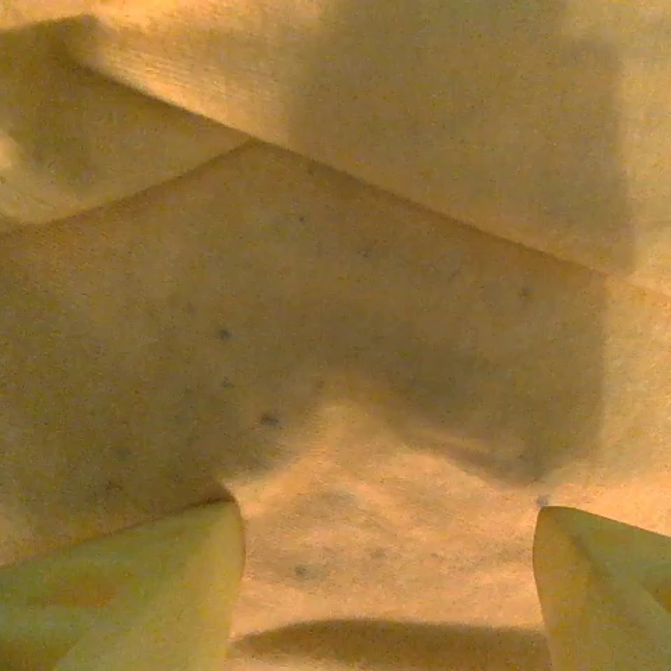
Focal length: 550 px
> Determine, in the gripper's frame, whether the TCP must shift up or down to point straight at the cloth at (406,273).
up
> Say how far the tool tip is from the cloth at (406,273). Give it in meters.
0.045 m
